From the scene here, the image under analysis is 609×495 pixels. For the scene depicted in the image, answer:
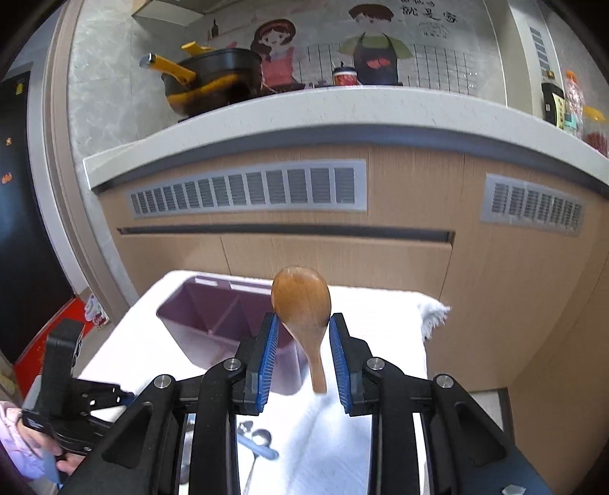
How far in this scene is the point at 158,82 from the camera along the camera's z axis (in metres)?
0.63

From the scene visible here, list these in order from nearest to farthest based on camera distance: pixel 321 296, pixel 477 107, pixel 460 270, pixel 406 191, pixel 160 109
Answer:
pixel 321 296 → pixel 477 107 → pixel 406 191 → pixel 460 270 → pixel 160 109

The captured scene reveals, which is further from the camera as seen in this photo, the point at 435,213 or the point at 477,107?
the point at 435,213

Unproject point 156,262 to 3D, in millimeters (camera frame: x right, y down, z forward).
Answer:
(-423, 12, 582)

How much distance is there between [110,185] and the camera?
0.49 metres

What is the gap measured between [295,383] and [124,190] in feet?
2.05

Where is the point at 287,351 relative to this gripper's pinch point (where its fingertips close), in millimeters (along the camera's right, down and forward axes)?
(-17, 54, 86)

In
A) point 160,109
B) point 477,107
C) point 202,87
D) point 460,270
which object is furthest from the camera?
point 160,109

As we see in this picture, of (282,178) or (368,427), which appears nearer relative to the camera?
(368,427)

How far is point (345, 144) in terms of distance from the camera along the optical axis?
30.9cm

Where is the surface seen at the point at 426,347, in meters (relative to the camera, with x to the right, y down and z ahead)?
(0.285, 0.204, 0.460)

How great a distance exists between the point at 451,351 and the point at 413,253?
11.85 inches

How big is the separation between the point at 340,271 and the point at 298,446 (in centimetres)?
30.0

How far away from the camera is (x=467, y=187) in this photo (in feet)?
0.92

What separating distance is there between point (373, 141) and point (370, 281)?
0.793 feet

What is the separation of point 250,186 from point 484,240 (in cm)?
41.6

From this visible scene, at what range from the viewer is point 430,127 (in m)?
0.24

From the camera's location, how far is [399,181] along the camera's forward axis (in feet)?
1.03

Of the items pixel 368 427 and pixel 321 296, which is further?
pixel 368 427

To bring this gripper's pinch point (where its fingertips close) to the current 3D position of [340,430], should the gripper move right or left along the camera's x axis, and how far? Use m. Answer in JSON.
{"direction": "right", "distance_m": 0.041}

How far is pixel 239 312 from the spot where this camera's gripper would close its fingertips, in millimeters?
190

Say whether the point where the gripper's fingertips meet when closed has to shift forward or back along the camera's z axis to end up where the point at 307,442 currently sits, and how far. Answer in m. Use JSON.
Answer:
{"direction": "forward", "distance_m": 0.071}

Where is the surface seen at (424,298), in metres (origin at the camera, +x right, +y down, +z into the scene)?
(0.223, 0.073, 0.384)

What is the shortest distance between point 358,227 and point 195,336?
29.2cm

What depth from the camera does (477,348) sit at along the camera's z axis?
0.42 meters

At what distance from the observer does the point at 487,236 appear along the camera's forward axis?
0.30 metres

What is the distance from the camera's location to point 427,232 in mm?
345
